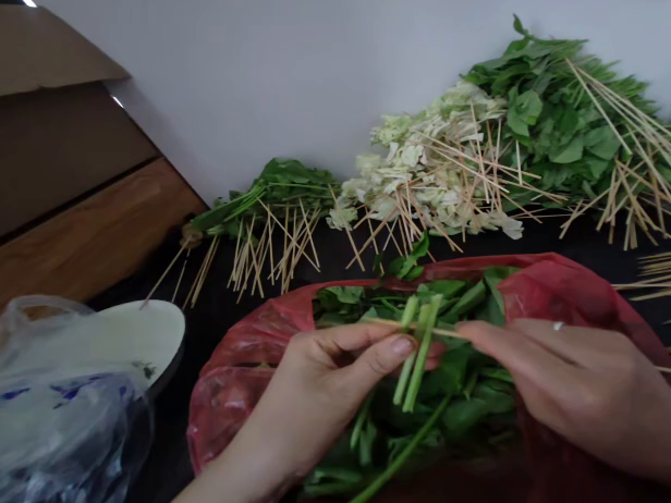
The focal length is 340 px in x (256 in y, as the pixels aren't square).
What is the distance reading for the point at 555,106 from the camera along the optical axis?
39.8 cm

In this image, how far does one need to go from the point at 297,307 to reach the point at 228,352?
7.3 centimetres

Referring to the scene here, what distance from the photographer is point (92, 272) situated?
57.4 centimetres

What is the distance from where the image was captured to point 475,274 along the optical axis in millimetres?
344

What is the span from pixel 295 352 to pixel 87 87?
27.12 inches

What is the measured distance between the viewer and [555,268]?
0.851 feet

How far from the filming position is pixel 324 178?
1.980ft

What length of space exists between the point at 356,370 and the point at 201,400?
0.148 meters

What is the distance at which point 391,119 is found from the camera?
0.496m

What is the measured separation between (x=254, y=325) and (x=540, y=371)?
237 mm

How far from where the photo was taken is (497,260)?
1.041 ft

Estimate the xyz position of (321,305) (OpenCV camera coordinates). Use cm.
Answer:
(-1.1, 6.6, 34.4)

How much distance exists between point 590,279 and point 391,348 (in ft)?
0.590

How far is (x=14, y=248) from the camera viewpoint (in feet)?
1.617

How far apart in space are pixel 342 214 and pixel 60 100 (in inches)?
19.11

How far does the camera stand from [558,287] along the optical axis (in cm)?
25.9

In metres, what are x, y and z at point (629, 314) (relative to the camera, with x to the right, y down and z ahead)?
(0.215, 0.062, 0.235)

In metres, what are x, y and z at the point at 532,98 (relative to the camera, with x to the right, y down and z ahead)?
(0.247, -0.254, 0.368)
